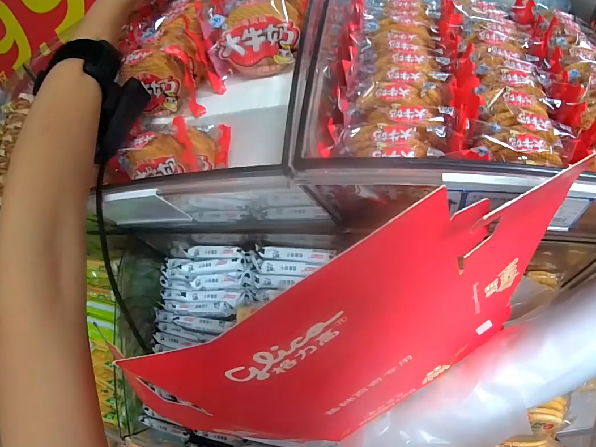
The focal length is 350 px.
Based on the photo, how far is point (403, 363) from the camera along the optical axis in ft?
0.722

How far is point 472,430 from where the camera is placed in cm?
25.1

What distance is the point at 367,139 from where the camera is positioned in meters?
0.241

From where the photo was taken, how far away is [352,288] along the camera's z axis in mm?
122

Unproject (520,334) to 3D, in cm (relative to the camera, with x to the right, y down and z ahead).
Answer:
(19.7, 9.9, 25.5)

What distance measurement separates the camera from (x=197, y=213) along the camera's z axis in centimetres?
45.4

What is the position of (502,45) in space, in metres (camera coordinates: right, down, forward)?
(0.174, -0.173, 0.251)

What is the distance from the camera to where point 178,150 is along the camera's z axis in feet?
0.923

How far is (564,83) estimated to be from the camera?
213mm

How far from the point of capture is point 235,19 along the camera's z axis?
0.819 ft

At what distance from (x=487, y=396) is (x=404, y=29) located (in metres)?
0.354

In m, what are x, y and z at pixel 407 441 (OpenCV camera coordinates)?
(0.095, 0.208, 0.273)

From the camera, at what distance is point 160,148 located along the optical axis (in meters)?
0.279
